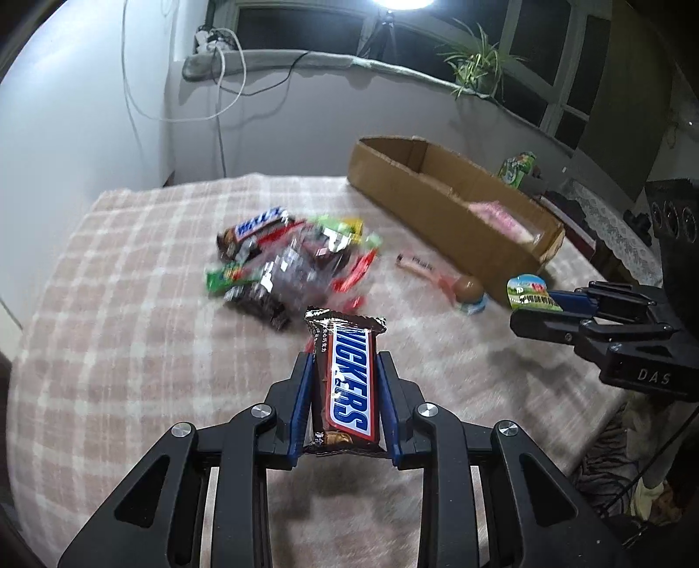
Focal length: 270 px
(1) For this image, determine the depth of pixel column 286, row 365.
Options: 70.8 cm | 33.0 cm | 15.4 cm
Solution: 15.4 cm
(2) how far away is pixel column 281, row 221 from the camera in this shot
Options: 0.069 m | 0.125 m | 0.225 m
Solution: 0.225 m
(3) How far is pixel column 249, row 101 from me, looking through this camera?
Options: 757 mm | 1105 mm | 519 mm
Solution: 519 mm
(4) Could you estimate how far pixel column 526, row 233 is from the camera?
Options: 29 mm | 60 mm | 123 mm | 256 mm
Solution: 256 mm
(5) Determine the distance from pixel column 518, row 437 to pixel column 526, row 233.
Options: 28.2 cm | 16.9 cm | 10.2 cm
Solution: 28.2 cm
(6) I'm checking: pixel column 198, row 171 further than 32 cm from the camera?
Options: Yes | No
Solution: Yes
